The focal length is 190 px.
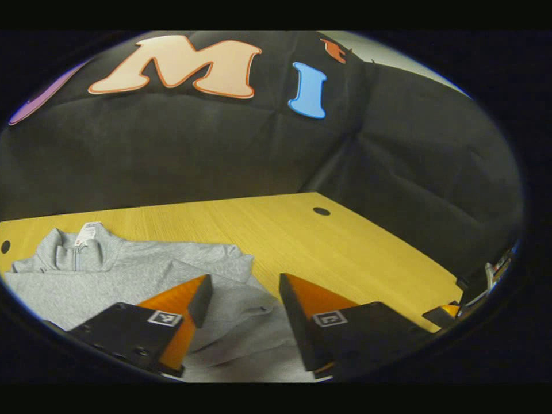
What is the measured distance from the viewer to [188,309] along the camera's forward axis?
74mm

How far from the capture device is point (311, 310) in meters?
0.078

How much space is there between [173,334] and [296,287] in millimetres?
80

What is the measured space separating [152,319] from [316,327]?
70 mm

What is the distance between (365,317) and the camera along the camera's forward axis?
0.060m

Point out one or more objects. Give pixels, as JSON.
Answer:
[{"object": "wooden counter", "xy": [341, 253]}, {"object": "small white tag", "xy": [84, 234]}, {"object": "grey garment", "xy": [124, 276]}]

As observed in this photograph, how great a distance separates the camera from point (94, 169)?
26.6 centimetres

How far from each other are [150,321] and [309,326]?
69mm

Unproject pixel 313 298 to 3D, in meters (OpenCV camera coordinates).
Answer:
(0.023, 0.058, 0.092)

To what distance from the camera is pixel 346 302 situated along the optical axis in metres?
0.083

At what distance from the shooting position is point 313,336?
5.6 cm

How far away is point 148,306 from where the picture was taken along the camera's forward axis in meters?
0.064

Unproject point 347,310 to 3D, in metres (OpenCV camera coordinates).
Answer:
(0.036, 0.054, 0.069)

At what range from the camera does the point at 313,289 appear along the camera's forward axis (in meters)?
0.103
